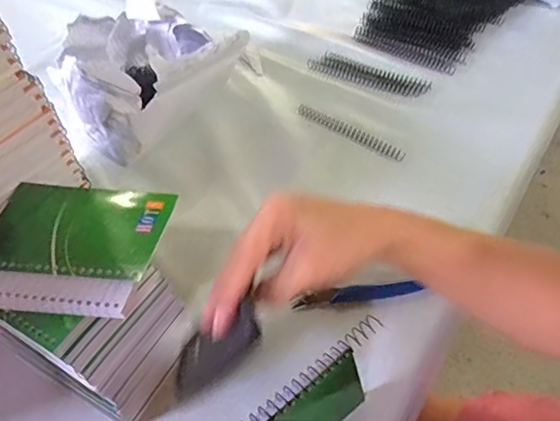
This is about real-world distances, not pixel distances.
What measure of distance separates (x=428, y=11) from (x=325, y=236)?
1.595ft

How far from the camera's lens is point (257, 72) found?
2.106 feet

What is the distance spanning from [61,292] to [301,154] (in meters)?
0.303

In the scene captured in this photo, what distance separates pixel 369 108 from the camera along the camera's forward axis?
1.874 ft

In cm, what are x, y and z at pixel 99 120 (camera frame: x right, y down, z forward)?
(-19.2, -9.7, 52.3)

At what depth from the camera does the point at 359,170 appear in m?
0.529

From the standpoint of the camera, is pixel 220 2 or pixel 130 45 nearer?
pixel 130 45

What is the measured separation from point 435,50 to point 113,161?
432 mm

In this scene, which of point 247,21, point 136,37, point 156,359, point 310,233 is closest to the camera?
point 310,233

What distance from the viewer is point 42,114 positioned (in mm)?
392

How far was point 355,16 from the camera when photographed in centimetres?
69.6

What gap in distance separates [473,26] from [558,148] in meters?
1.082

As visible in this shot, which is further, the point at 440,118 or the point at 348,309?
the point at 440,118

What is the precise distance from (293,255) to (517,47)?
53.6 cm

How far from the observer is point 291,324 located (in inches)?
15.82

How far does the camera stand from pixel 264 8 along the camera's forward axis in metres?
0.734

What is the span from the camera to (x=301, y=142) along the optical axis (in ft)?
1.836

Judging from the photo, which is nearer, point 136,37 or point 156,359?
point 156,359

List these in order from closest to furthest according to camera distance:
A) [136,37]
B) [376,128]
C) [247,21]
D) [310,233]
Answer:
[310,233] < [376,128] < [136,37] < [247,21]

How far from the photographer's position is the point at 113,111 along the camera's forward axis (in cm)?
49.9

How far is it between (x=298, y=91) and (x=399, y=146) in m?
0.159

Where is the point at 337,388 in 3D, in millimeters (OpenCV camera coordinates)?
(42, 126, 349)

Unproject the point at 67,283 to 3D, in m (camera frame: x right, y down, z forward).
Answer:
(-0.139, 0.047, 0.331)
